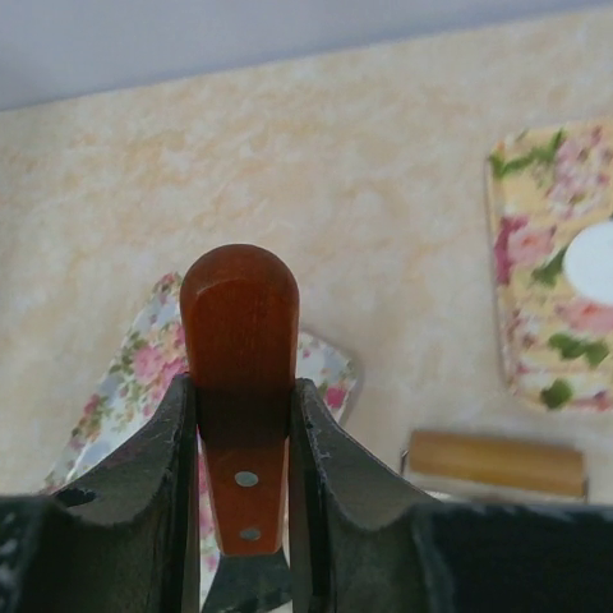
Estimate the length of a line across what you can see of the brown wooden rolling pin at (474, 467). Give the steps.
True size ~ 10.9 cm
Edges: (404, 461), (585, 478)
Apparent size = sqrt((585 - 404)**2 + (478 - 461)**2) = 182 px
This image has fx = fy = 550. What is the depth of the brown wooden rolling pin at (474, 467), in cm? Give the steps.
Depth = focal length * true size / apparent size = 550 * 10.9 / 182 = 32.9 cm
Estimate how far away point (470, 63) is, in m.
0.477
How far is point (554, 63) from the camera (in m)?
0.447
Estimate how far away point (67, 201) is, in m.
0.617
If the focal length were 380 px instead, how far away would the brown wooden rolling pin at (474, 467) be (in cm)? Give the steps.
Depth = focal length * true size / apparent size = 380 * 10.9 / 182 = 22.8 cm
